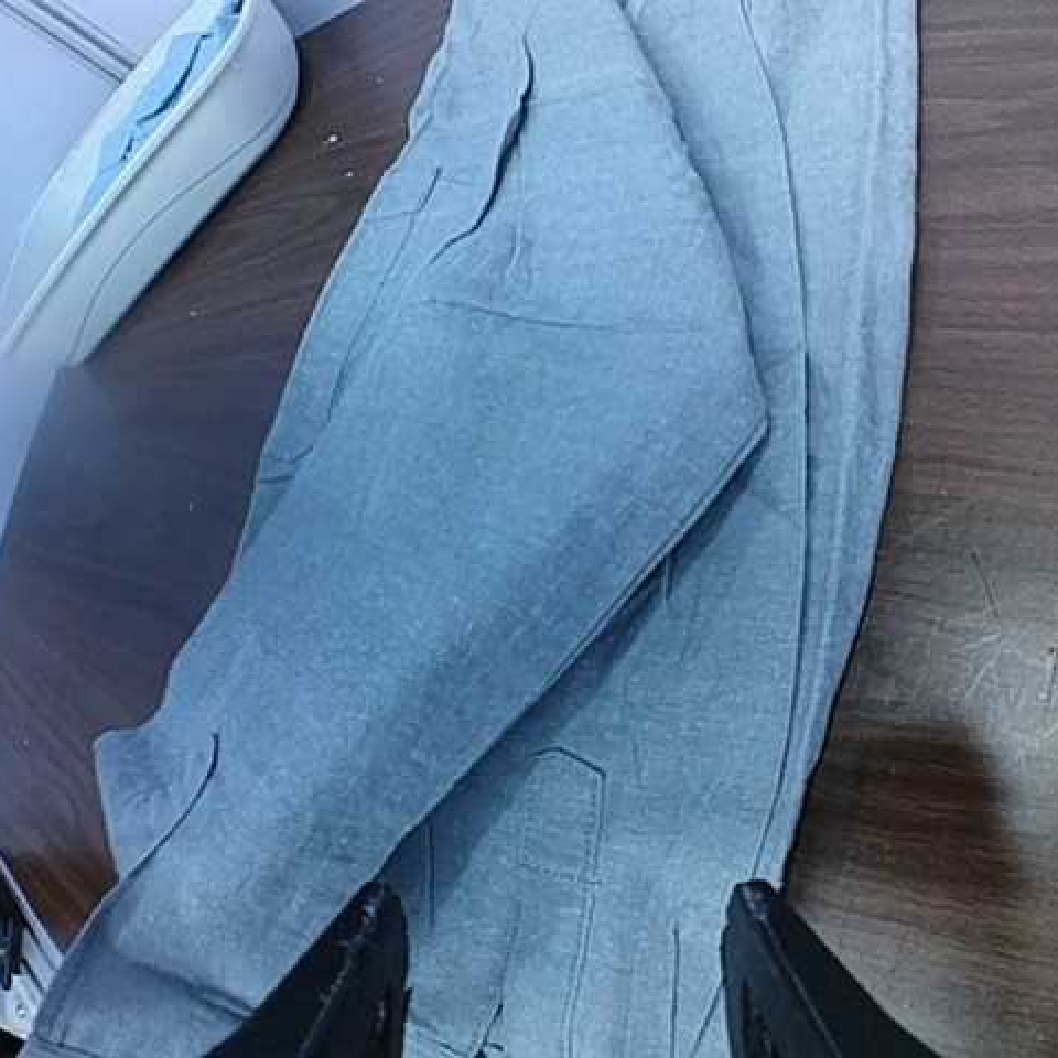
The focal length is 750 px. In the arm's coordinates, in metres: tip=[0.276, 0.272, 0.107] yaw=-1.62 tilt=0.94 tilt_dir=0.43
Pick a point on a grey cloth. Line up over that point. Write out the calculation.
Grey cloth: at (514, 660)
Spot straight below the gripper: (772, 865)
Gap right in the image: about -0.059 m
Gap up in the image: about 0.057 m
Image right, in the arm's axes = (cos(yaw), sin(yaw)) = (cos(-1.62), sin(-1.62)) = (-0.049, -0.999)
Image up, in the arm's axes = (-sin(yaw), cos(yaw)) = (0.999, -0.049)
Move = gap right * image right + gap up * image up = -0.059 * (-0.049, -0.999) + 0.057 * (0.999, -0.049) = (0.060, 0.056) m
New position = tip + move = (0.276, 0.272) + (0.060, 0.056) = (0.336, 0.328) m
Distance to move = sqrt(0.060^2 + 0.056^2) = 0.082 m
Already lined up (within 0.02 m)? 0.082 >= 0.02, so no
